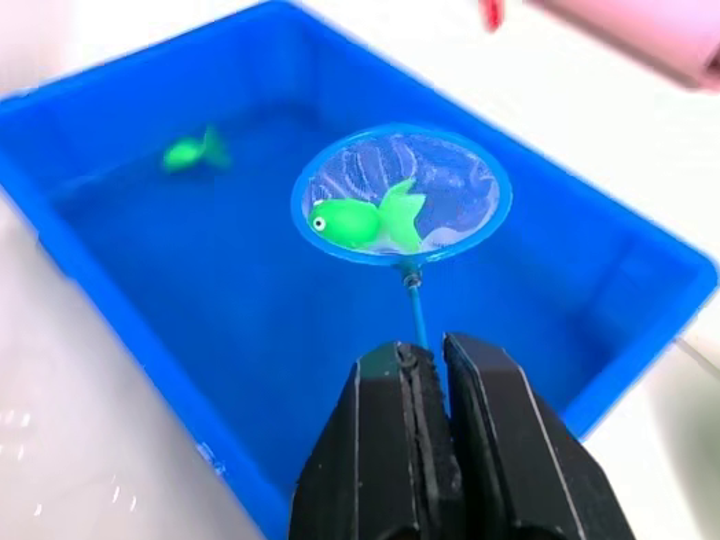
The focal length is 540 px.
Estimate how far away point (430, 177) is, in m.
0.18
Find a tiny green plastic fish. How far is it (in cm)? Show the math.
Pixel: (208, 150)
Opposite edges: (167, 171), (223, 145)
Size in pixels = √((223 − 167)² + (171 − 145)²) = 62 px
Real size ≈ 3.5 cm
Distance = focal length × real size ÷ size in pixels = 540 × 3.5 ÷ 62 = 30.5 cm
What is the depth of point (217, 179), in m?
0.30
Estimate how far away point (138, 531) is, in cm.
21.0
